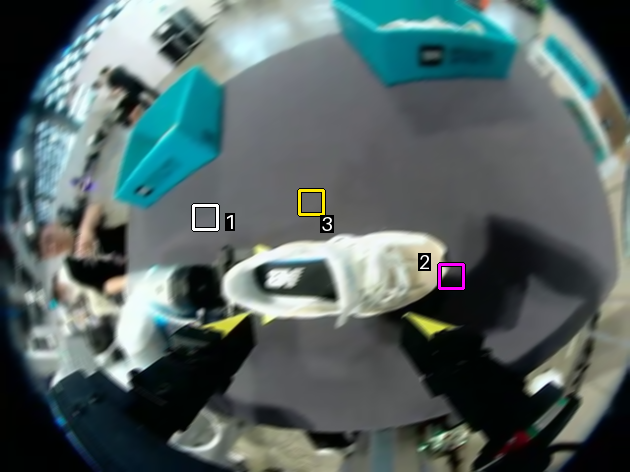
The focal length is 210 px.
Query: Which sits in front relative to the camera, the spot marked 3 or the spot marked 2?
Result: spot marked 2
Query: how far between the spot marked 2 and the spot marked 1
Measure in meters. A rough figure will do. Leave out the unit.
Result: 0.49
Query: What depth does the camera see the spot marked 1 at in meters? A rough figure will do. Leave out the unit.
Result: 0.40
